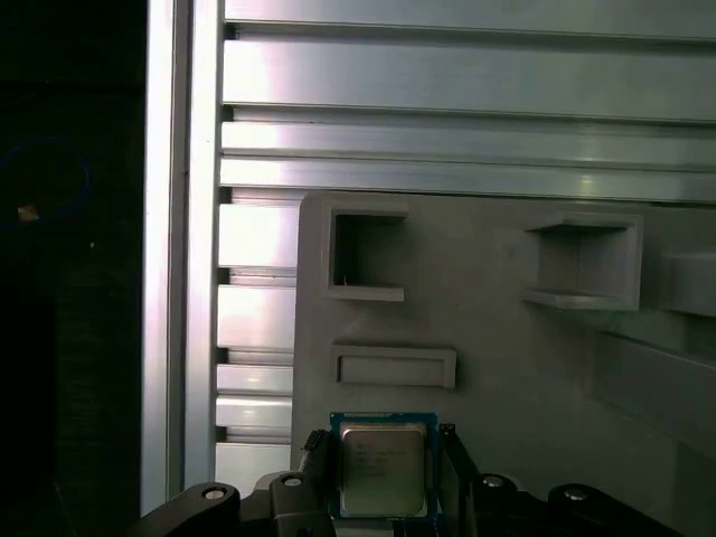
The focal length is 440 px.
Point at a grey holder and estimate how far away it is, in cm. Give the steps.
Location: (587, 251)
Edge pixels: (537, 259), (640, 262)
Apparent size = √((640 - 537)² + (262 - 259)²) = 103 px
Physical size ≈ 4.6 cm
Distance = focal length · physical size / apparent size = 440 · 4.6 / 103 = 19.7 cm
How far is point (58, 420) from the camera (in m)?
1.055
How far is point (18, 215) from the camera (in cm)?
104.0
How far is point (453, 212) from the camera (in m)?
0.210
